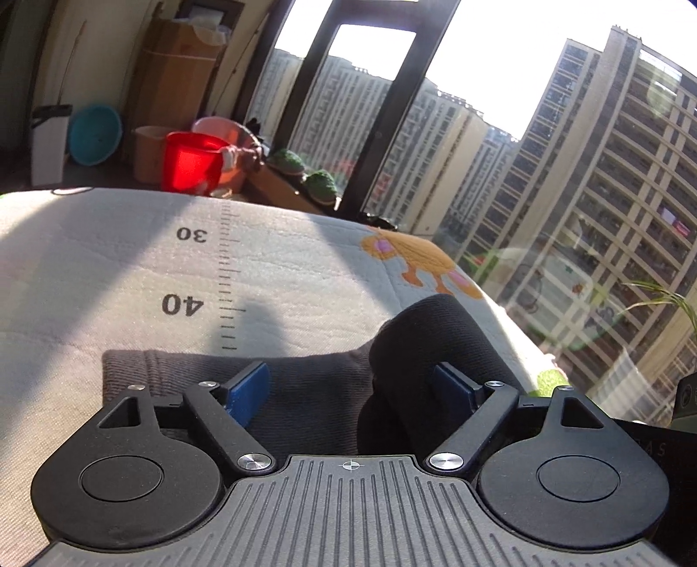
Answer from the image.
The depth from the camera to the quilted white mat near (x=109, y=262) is 20.5 cm.
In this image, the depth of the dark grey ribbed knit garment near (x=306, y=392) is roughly 17.3 cm.
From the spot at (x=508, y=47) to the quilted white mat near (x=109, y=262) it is 134.5 cm.
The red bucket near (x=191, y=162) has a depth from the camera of 116.8 cm.
